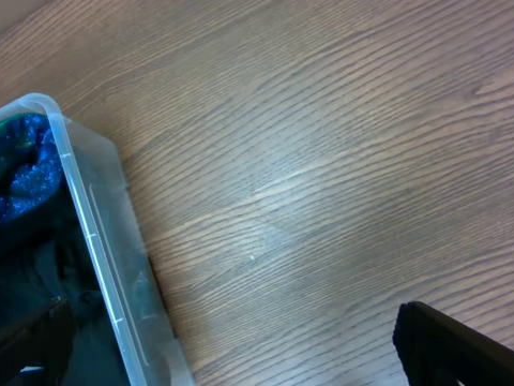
Calculate the tool-frame translation, excluding approach, that aligns the gripper with the container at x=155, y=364.
a) 8 cm to the left, 24 cm down b) 8 cm to the right, 24 cm down c) 8 cm to the left, 24 cm up d) 8 cm to the right, 24 cm up
Answer: a
How far off are the gripper fingertips from the long black garment at x=43, y=271?
a) 21 cm b) 55 cm c) 13 cm d) 34 cm
Answer: d
How far to go forward till I'm level with the container?
a) 18 cm b) 39 cm c) 59 cm d) 26 cm
Answer: a
